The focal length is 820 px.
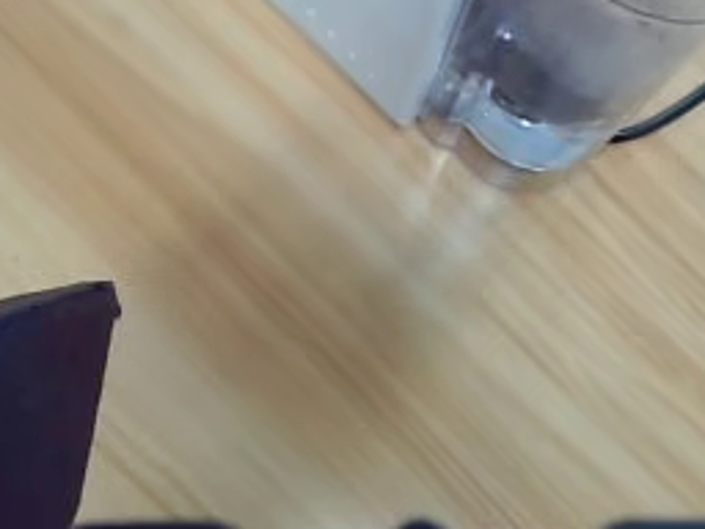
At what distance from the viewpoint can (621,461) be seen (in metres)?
0.333

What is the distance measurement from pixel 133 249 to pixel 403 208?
0.112 meters

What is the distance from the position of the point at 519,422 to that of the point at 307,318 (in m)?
0.098

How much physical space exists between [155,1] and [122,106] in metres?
0.050

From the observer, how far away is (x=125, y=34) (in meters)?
0.362

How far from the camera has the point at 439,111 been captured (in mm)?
342

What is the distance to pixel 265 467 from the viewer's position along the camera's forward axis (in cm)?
31.9

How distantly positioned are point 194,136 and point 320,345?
103 millimetres

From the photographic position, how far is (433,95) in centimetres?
33.4

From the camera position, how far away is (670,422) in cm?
34.0

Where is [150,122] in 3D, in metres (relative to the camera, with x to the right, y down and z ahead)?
(-0.083, -0.058, 0.353)

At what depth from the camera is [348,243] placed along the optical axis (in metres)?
0.347

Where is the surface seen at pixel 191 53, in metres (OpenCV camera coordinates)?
(-0.068, -0.089, 0.363)

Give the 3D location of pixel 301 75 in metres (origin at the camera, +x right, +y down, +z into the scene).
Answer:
(-0.022, -0.081, 0.366)

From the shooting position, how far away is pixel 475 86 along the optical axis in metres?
0.308

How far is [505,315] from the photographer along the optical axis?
0.346 metres

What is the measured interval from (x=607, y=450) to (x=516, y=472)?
41 mm
